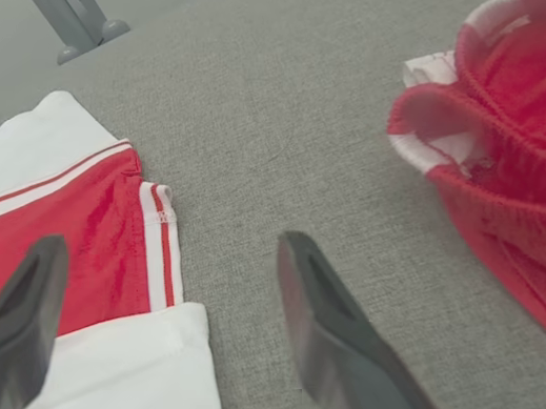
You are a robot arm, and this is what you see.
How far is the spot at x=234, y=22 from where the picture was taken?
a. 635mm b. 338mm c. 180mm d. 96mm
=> b
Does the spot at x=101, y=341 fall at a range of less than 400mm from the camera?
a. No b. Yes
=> b
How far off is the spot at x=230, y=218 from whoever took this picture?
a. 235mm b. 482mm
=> a
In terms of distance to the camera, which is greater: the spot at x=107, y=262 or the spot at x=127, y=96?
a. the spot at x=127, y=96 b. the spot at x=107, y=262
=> a
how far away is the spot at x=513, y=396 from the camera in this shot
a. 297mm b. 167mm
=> b
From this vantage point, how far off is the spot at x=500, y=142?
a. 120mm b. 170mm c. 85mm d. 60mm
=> b
